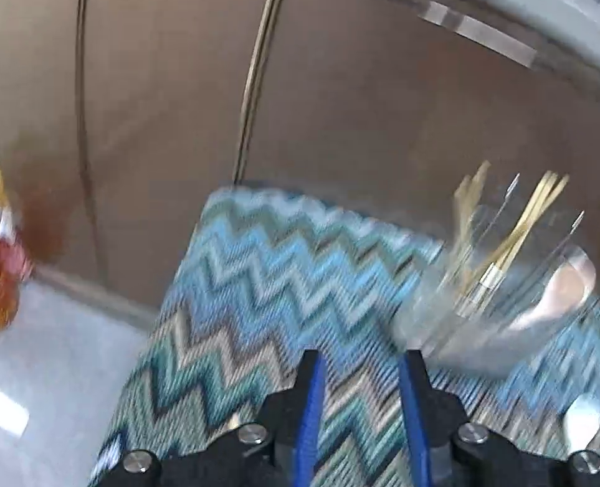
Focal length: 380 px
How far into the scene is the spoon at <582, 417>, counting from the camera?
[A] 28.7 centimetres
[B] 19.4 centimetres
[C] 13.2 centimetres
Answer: [A] 28.7 centimetres
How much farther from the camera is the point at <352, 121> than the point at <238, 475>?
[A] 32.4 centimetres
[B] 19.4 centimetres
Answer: [A] 32.4 centimetres
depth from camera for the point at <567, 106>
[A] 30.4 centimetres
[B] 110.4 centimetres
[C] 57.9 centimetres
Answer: [A] 30.4 centimetres
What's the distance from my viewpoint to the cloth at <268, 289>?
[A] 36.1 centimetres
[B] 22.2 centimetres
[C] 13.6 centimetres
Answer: [A] 36.1 centimetres
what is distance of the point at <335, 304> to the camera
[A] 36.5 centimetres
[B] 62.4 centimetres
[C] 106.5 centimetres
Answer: [A] 36.5 centimetres
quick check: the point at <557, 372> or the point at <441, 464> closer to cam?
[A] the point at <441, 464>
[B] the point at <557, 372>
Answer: [A] the point at <441, 464>
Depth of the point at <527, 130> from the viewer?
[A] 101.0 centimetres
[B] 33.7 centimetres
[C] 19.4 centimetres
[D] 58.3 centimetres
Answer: [B] 33.7 centimetres
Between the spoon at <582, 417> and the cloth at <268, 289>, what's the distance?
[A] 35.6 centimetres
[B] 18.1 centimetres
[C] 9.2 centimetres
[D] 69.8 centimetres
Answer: [A] 35.6 centimetres
